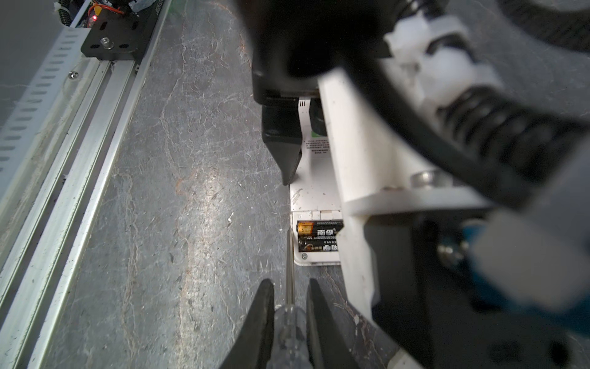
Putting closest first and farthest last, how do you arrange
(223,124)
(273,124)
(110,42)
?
(273,124) → (223,124) → (110,42)

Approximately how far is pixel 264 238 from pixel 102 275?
12.7 cm

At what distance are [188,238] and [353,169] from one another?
153mm

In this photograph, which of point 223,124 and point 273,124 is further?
point 223,124

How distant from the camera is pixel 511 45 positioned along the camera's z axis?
0.24 meters

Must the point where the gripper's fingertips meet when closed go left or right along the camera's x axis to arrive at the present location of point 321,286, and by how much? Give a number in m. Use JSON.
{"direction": "right", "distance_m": 0.025}

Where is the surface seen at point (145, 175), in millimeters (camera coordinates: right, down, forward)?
(-134, -1, 191)

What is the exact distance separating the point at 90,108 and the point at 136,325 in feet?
0.70

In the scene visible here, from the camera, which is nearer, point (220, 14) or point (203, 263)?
point (203, 263)

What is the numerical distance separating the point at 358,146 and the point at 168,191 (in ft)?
0.58

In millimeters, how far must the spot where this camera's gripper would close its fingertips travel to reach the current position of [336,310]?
75

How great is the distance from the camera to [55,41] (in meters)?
0.26

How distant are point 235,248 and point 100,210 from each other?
125 millimetres

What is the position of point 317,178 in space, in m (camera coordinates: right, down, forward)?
(0.022, 0.002, 0.167)

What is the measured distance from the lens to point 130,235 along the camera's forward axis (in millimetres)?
171

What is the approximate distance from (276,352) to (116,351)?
15.4 centimetres

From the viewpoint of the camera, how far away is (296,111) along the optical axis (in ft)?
0.36

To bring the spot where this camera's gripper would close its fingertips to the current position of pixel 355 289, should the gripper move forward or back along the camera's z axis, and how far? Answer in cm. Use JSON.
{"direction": "back", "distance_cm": 2.4}

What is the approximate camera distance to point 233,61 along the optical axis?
24.4 cm

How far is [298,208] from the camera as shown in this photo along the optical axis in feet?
0.52

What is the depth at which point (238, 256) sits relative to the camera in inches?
6.42

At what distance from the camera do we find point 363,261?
0.06 m

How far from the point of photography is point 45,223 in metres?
0.18

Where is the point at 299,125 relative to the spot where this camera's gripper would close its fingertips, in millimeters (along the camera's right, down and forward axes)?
(6, -75, 12)

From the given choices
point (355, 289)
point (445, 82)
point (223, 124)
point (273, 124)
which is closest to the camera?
point (445, 82)

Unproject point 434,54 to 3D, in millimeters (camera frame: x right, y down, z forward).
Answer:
(31, -25, 45)

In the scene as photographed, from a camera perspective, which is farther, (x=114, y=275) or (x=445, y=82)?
(x=114, y=275)
